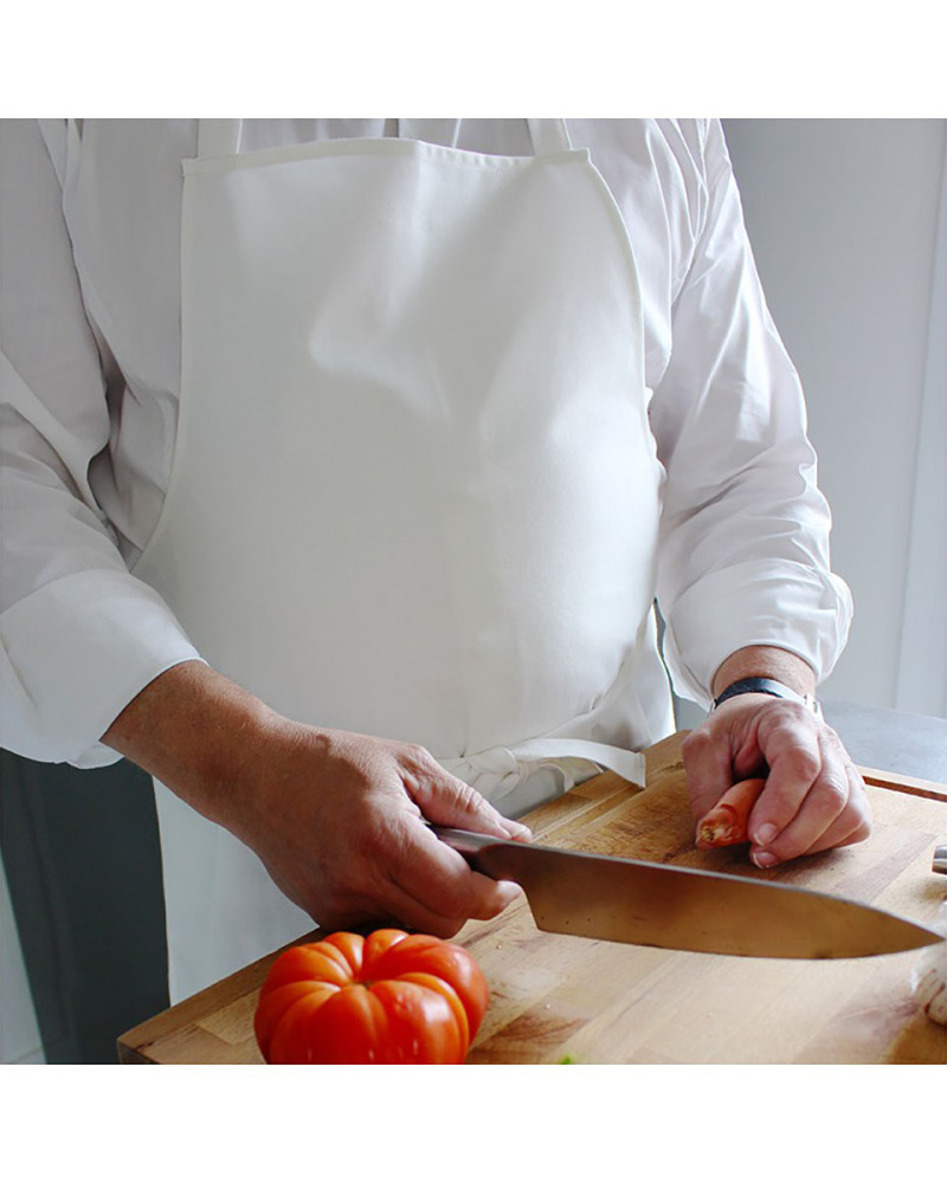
**Pick the nearer of the rolled-up shirt sleeve at (736, 472) and the carrot.**
The nearer one is the carrot.

**Does the camera see the ripe red tomato at a greater distance than the wristwatch? Reply YES or NO.**
NO.

**From the camera, how far is the apron waist tie? (in m)**
Depth: 1.100 m.

**Is the shirt cuff at (754, 621) set back farther from the camera than point (921, 1006)? Reply YES or NO.**
YES.

